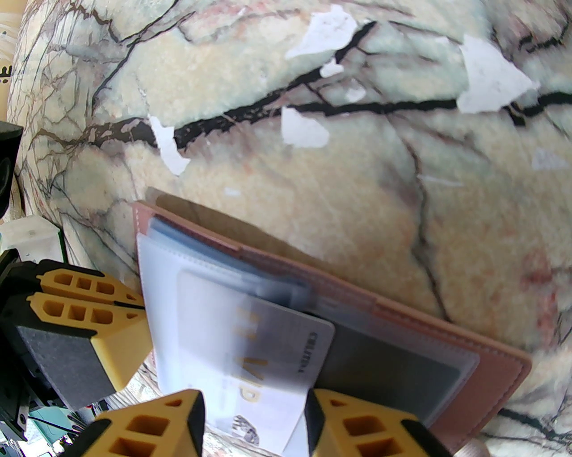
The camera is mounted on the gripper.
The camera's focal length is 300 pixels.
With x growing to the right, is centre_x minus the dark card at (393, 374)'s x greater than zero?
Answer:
no
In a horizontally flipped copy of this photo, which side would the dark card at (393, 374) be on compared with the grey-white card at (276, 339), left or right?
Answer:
left
